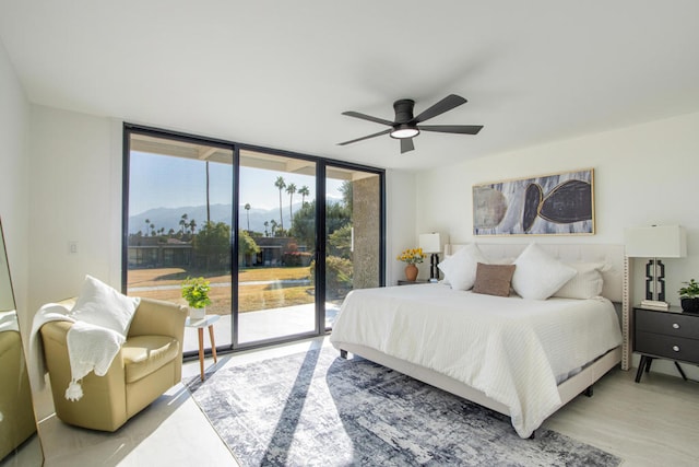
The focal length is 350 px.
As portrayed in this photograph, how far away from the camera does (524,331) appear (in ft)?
7.66

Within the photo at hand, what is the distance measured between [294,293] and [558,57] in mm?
3662

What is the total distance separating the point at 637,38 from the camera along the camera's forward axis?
6.63 ft

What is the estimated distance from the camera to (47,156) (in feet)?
10.0

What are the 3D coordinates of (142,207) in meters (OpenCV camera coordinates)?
(-2.13, -0.27, 3.59)

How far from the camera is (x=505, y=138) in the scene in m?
3.97

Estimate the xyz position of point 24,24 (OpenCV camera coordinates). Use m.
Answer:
(-1.79, -1.15, 1.92)

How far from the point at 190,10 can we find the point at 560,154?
159 inches

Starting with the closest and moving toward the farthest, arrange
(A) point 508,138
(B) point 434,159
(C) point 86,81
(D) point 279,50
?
(D) point 279,50, (C) point 86,81, (A) point 508,138, (B) point 434,159

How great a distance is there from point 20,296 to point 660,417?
16.2 feet

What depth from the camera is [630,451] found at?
2094mm

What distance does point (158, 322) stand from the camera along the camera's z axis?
2.86 meters

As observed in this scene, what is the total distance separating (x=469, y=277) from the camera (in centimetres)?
394

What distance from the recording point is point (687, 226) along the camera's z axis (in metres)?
3.24

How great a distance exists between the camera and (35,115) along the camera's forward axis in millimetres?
3004

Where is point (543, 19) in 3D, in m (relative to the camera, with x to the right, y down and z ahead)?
(1.03, -1.14, 1.85)

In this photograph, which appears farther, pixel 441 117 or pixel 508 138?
pixel 508 138

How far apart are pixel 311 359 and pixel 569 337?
95.1 inches

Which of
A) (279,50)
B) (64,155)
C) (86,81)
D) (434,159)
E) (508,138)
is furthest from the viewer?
(434,159)

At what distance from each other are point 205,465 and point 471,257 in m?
3.25

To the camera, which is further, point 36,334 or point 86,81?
point 86,81

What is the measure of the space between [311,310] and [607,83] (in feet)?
12.7

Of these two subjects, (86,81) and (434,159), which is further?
(434,159)
